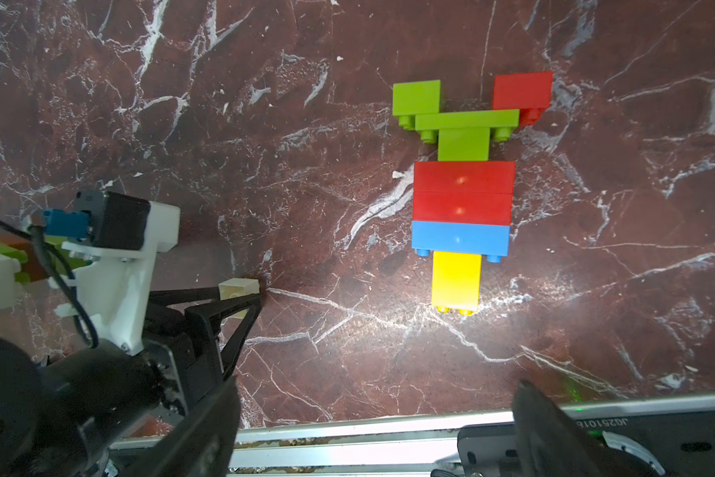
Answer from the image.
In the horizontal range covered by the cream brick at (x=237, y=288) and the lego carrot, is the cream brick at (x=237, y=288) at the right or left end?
left
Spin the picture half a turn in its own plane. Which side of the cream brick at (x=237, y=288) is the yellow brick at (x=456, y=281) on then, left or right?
left
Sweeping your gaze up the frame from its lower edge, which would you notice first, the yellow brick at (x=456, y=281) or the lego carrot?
the yellow brick
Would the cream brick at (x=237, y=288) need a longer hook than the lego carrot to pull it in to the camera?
yes
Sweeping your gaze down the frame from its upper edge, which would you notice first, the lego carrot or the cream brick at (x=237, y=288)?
the lego carrot
